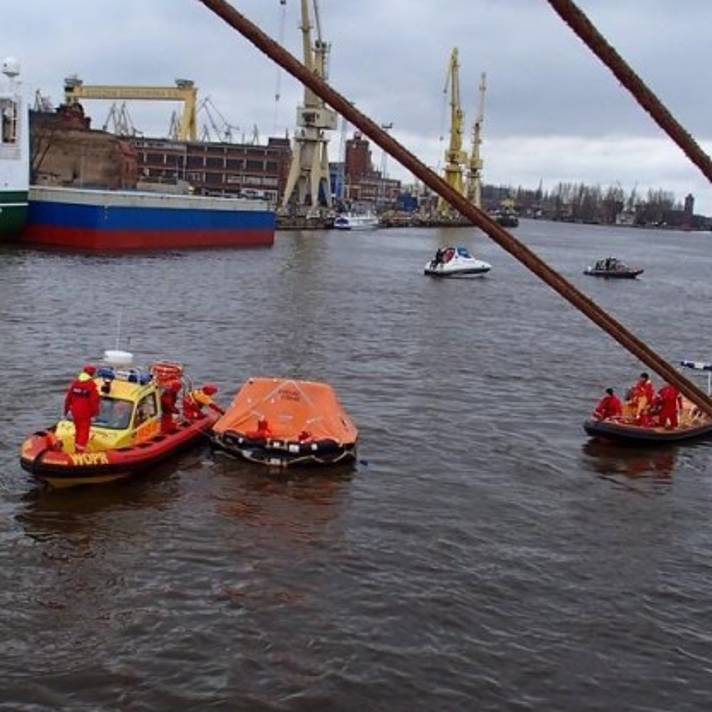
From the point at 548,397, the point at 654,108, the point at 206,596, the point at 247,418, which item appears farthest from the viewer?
the point at 548,397

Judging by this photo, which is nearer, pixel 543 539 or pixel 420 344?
pixel 543 539

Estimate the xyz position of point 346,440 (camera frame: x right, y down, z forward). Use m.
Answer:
(-0.20, 1.76, 17.73)

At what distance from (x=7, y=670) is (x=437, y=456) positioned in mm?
11487

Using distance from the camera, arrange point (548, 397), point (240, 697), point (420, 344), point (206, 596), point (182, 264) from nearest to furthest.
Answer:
point (240, 697), point (206, 596), point (548, 397), point (420, 344), point (182, 264)

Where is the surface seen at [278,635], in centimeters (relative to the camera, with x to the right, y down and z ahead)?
(-101, 363, 1106)

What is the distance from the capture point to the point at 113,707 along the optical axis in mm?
9370

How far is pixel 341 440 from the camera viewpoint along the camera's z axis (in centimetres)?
1765

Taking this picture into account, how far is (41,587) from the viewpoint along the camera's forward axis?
11.7 m

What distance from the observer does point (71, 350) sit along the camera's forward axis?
27304 millimetres

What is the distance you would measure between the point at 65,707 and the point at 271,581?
12.6 feet

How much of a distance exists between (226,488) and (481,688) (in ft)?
23.2

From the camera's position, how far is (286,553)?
13.5m

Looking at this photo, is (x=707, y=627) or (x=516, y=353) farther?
(x=516, y=353)

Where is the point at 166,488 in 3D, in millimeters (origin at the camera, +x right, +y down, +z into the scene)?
(-3551, 2488, 15870)

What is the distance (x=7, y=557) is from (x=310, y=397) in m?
7.47

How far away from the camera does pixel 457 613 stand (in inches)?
478

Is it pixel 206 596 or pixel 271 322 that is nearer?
pixel 206 596

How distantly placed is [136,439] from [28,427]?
3912 millimetres

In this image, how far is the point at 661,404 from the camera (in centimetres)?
2195

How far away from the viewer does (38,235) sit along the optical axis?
5893 centimetres

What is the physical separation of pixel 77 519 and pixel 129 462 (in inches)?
65.7

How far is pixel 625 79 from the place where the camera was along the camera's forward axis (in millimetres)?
3758
